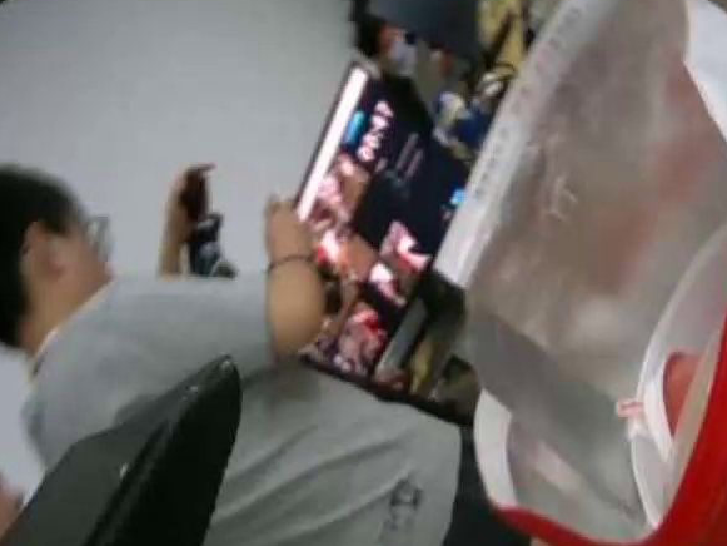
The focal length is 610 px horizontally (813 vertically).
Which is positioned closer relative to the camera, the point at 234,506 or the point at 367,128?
the point at 234,506

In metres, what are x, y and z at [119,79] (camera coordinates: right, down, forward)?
(-1.437, -0.860, 3.832)

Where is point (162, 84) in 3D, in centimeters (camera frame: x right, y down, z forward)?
(-122.7, -86.9, 394.7)

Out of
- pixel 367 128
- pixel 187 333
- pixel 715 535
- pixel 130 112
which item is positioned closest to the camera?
pixel 715 535

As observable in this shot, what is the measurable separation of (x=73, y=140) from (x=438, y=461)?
10.228ft

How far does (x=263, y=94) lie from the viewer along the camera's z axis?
4268 millimetres

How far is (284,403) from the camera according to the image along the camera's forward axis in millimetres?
933

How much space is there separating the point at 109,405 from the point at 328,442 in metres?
0.301

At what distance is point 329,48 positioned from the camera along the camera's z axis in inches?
189.14

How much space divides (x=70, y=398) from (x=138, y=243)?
2.589 metres

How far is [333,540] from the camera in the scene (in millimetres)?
891

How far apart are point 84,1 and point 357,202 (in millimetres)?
3244

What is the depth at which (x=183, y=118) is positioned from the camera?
3.881 metres

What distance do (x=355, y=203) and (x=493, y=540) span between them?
2.506ft

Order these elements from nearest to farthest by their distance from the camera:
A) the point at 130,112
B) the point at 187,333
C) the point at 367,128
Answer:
the point at 187,333
the point at 367,128
the point at 130,112

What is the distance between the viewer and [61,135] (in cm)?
347.0

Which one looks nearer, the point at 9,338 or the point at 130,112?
the point at 9,338

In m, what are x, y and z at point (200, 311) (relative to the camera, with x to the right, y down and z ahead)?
(-0.220, 0.042, 0.869)

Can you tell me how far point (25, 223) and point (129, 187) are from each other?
2608 millimetres

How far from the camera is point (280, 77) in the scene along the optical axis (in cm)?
442.1

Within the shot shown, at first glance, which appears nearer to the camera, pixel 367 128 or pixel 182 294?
pixel 182 294

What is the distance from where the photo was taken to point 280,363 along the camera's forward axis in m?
0.977

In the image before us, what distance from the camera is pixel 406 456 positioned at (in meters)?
0.943
